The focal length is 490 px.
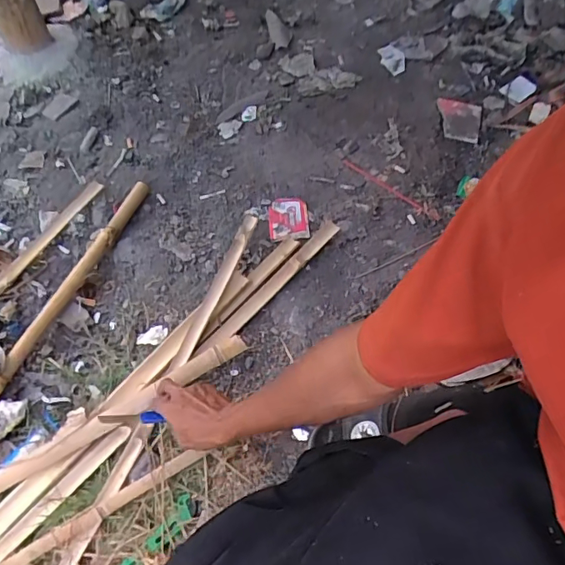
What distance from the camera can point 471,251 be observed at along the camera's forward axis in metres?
0.28

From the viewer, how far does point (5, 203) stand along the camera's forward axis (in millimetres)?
1027

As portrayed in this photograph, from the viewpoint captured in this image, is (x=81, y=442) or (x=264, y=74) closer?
(x=81, y=442)

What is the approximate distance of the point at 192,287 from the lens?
2.857 ft

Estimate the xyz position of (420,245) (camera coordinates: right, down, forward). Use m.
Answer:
(0.263, -0.071, 0.933)

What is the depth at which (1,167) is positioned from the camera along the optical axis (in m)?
1.12

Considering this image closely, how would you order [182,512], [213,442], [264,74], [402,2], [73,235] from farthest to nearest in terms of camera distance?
[402,2]
[264,74]
[73,235]
[182,512]
[213,442]

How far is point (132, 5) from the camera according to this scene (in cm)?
155.3

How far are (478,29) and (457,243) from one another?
4.053 ft

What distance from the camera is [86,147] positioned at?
1117 mm

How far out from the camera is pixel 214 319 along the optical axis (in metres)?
0.81

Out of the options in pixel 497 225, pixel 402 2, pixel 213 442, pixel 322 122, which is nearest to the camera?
pixel 497 225

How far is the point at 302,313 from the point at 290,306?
1.00 inches

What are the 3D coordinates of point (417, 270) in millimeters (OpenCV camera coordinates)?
(90, -8, 327)

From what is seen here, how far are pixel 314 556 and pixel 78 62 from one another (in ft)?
4.79

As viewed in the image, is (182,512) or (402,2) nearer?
(182,512)

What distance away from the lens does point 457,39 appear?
4.160 ft

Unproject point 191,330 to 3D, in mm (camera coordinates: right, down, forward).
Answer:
(-150, 79, 803)

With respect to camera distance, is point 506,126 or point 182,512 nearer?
point 182,512

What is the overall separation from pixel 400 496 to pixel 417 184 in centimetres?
74.8

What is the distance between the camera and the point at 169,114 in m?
1.17

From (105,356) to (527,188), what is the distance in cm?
72.3

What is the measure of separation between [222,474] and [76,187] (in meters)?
0.69
